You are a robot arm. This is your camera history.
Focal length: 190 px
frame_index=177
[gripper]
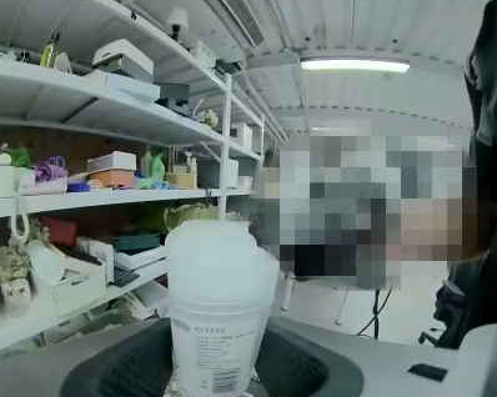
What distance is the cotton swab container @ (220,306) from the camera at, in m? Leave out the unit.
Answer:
0.07
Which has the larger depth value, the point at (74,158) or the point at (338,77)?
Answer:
point at (338,77)
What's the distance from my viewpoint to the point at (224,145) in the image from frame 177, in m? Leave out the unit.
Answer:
1.46
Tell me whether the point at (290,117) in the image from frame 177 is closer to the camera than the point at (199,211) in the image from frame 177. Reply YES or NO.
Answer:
NO
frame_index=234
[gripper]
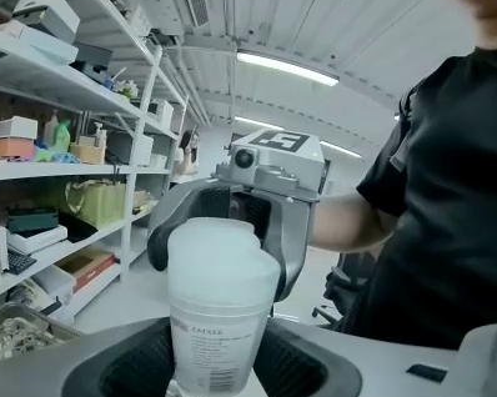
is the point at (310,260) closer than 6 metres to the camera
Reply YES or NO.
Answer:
YES
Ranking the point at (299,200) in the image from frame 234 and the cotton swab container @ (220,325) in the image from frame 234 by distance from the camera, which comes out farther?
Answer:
point at (299,200) in the image from frame 234
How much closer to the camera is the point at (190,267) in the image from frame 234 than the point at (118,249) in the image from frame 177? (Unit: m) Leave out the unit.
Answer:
0.71
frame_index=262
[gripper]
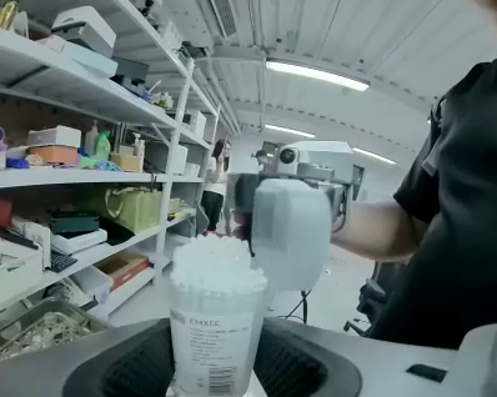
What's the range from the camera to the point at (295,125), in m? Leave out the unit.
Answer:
4.54
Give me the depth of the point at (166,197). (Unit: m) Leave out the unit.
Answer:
1.42
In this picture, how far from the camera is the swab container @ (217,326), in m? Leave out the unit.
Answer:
0.07
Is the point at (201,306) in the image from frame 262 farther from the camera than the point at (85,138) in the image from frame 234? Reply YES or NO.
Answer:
NO
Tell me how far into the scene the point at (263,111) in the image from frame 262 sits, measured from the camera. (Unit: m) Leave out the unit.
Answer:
4.07
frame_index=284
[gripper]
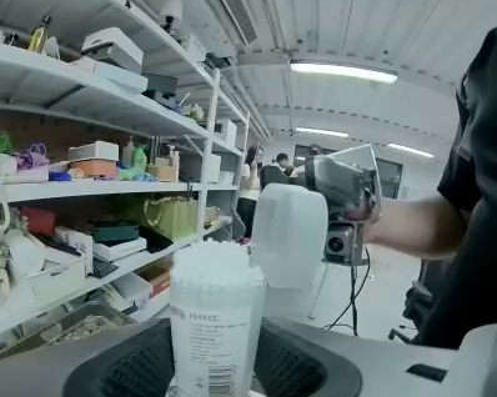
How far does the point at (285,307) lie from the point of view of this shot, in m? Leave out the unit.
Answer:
1.70
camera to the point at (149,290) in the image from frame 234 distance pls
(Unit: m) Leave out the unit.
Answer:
1.38
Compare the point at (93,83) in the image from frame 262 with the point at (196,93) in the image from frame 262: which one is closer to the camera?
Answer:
point at (93,83) in the image from frame 262
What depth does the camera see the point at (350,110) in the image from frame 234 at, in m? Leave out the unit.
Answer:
3.36
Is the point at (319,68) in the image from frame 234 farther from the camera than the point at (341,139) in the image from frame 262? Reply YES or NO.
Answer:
NO
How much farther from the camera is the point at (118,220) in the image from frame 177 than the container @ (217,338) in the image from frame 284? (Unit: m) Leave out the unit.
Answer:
1.13
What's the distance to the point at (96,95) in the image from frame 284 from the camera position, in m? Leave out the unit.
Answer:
0.62
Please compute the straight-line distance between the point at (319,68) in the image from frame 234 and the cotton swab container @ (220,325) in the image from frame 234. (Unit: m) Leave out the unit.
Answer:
3.02
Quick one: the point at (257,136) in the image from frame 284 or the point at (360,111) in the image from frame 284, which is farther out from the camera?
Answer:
point at (257,136) in the image from frame 284
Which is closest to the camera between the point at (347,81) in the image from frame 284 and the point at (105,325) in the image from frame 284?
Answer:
point at (105,325) in the image from frame 284
